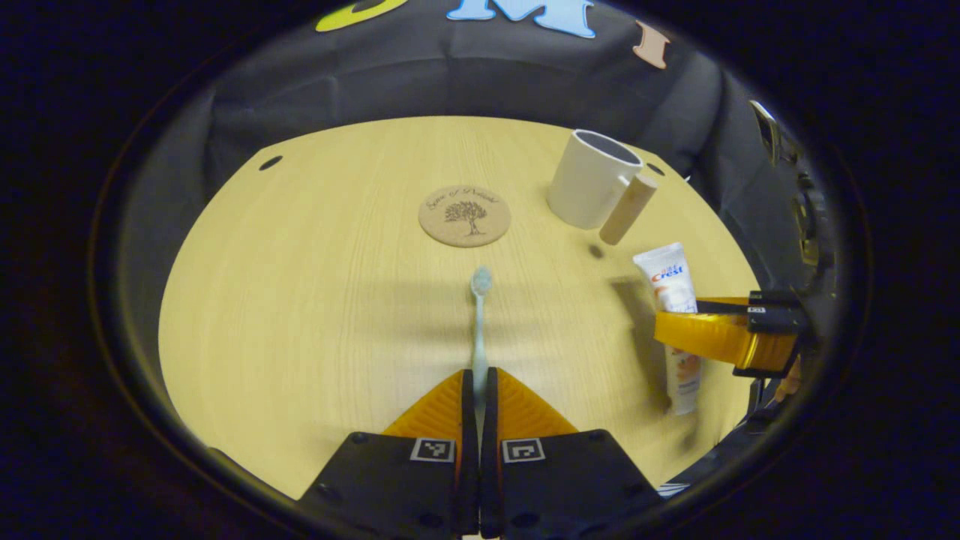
The cup stays where it is. Does the toothpaste need to move up or down in the image to get there?
Answer:
Up.
Does the toothpaste have to move farther from or closer to the camera to get to the round cork coaster near (465, 212)?
Answer:
Farther.
The toothpaste is fixed in place; which horizontal direction should the round cork coaster near (465, 212) be shifted to reach it?
Answer:
Right.
Would the round cork coaster near (465, 212) be too wide to fit between fingers spread 4 centimetres apart? Answer yes or no.
Answer:
Yes.
How must the cup near (598, 167) translate in the camera frame (left/right, up/down, forward/back) to arrive where the round cork coaster near (465, 212) is?
Answer:
Left 13.1 centimetres; down 4.5 centimetres; forward 5.0 centimetres.
